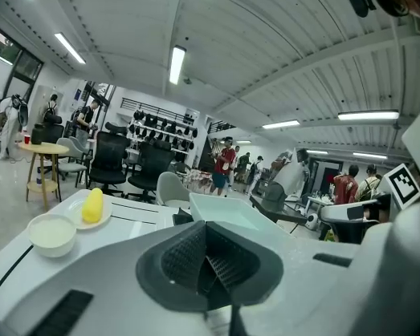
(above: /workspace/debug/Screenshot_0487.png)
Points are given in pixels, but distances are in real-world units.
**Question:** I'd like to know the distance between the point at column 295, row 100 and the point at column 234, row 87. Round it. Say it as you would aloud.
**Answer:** One hundred fifty centimetres

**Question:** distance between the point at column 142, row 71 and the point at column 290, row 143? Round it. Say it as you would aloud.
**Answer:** Five hundred fifty-six centimetres

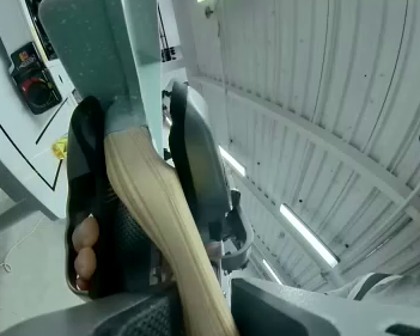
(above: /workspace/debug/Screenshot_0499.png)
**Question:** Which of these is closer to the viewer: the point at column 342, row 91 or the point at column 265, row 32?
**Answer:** The point at column 342, row 91

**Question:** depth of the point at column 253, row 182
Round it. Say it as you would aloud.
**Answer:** Four hundred twenty-one centimetres

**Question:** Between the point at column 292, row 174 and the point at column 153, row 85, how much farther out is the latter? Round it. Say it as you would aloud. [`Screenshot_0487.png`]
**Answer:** One hundred forty-two centimetres

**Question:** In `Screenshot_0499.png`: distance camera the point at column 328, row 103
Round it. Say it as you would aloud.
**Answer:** One hundred seventy-six centimetres

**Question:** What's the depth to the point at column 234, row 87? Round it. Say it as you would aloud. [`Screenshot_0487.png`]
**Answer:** Two hundred fifty-eight centimetres

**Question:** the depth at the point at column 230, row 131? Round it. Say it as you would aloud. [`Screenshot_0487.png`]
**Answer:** Five hundred forty-nine centimetres

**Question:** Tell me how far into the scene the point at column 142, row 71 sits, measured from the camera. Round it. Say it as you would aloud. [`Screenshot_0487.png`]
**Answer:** Two hundred twenty-six centimetres

